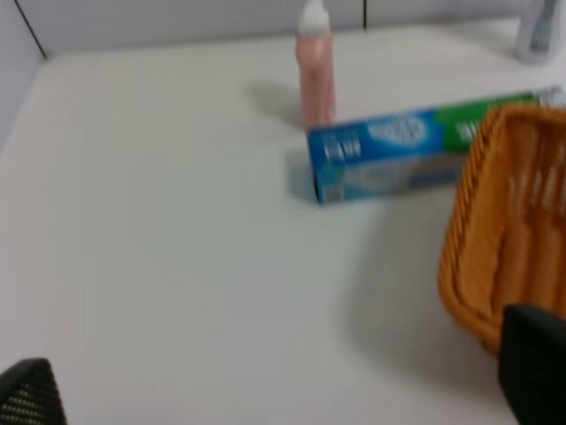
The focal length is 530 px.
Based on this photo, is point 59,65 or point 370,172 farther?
point 59,65

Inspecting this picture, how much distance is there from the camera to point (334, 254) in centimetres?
44.4

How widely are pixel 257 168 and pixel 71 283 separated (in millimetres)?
194

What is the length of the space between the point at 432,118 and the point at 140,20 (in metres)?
0.378

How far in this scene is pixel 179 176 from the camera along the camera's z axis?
0.514 m

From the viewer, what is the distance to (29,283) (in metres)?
0.444

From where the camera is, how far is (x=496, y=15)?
0.662 meters

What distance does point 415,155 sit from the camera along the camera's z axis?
0.450m

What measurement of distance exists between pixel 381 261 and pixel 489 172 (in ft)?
0.369

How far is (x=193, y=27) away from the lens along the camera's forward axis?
65.8cm

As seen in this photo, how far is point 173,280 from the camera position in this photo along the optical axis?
43.7cm

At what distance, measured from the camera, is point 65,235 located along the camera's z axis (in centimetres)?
47.5

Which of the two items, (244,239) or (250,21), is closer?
(244,239)

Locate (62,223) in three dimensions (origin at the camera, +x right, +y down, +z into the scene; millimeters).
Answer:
(-202, 7, 485)

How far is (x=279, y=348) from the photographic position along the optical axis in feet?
1.287

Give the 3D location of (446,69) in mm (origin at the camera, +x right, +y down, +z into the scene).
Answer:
(175, -161, 598)

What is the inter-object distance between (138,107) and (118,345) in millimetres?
285

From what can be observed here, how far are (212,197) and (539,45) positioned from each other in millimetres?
383

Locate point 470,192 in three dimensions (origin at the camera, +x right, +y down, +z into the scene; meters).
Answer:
(0.120, -0.015, 0.353)

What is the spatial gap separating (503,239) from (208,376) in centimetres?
24.2

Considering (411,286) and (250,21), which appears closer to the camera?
(411,286)
